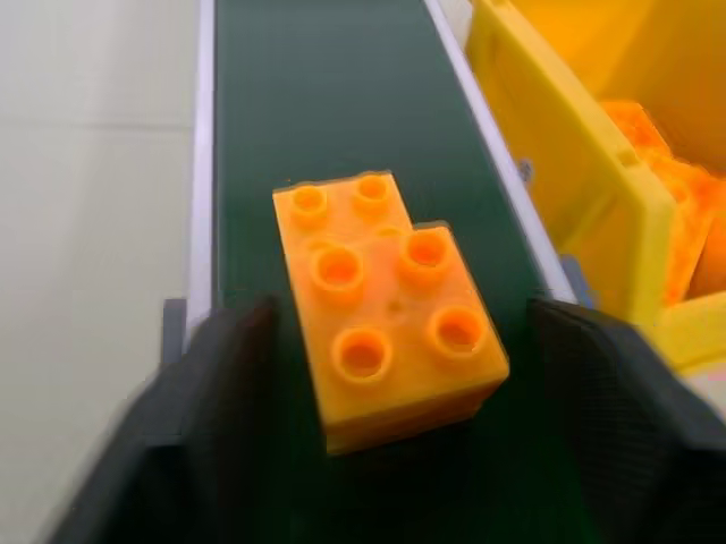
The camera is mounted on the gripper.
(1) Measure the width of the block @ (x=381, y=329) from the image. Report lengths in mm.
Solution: Around 36 mm across.
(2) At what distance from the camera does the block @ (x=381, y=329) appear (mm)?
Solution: It's 85 mm away.
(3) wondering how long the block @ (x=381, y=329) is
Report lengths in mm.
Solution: Approximately 60 mm.
